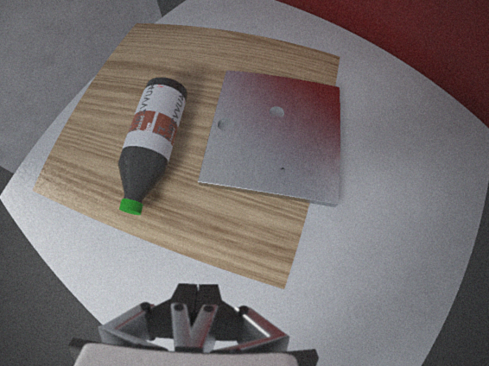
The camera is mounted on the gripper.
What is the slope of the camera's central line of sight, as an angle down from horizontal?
69°
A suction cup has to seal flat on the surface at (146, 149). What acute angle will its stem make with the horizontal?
65°
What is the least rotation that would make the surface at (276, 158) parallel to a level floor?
0°
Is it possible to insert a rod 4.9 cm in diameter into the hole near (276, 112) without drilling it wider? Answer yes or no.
no
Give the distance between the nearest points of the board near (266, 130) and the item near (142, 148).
4.5 cm
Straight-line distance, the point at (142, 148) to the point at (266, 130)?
17.3 cm
